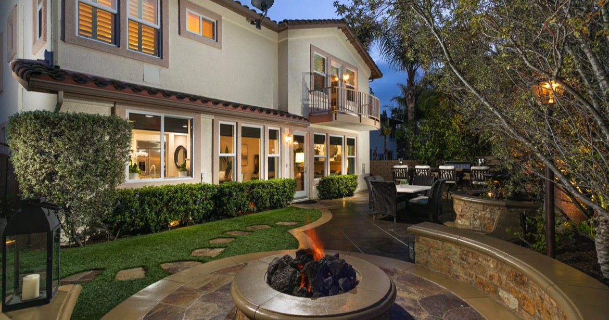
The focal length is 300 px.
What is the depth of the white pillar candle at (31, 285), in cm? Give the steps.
Opposite edges: (30, 274), (30, 300)
Physical size ~ 18.9 cm
Size in the image = 300 - 274 = 26 px
Depth = focal length * physical size / size in the image = 300 * 18.9 / 26 = 218.1 cm
